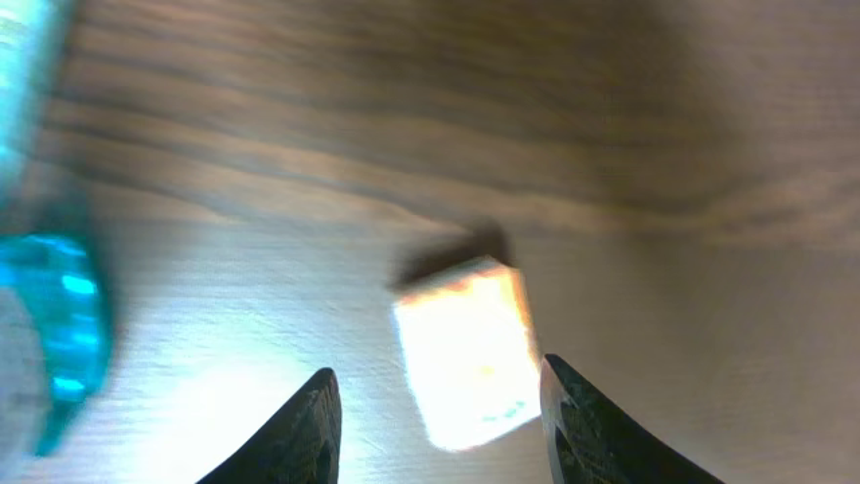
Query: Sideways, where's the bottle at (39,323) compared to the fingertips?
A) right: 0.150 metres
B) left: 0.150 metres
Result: B) left: 0.150 metres
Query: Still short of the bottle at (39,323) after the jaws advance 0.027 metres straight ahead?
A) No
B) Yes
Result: B) Yes
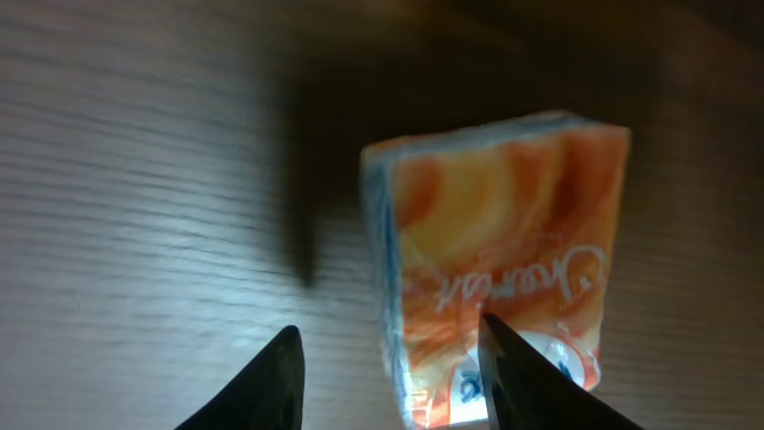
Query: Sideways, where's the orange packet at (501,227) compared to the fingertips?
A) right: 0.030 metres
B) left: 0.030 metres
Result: A) right: 0.030 metres
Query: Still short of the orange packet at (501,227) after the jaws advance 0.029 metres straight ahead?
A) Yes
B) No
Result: B) No
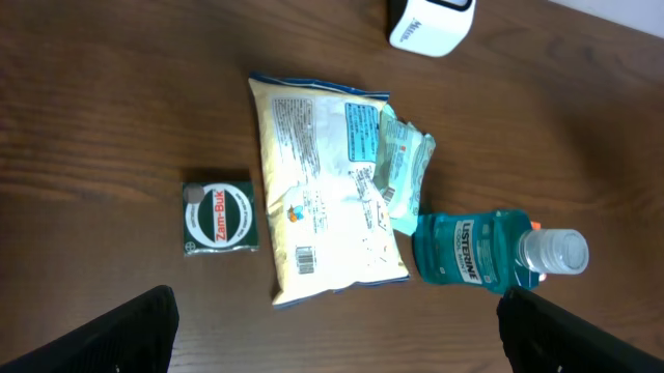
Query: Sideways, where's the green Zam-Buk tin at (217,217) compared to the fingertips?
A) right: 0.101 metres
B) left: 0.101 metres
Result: B) left: 0.101 metres
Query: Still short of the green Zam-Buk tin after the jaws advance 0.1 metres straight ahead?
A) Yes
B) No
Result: A) Yes
